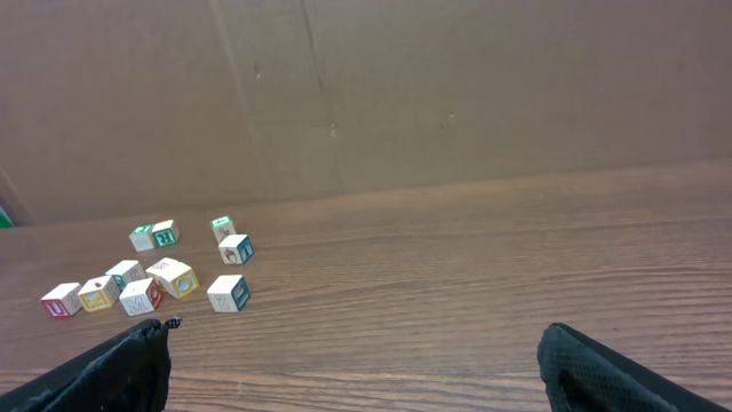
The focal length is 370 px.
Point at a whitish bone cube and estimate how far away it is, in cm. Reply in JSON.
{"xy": [235, 246], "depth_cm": 49.2}
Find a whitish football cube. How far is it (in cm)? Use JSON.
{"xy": [62, 303], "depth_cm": 45.3}
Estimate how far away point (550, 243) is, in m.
0.426
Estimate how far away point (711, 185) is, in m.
0.473
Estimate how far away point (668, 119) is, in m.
0.513
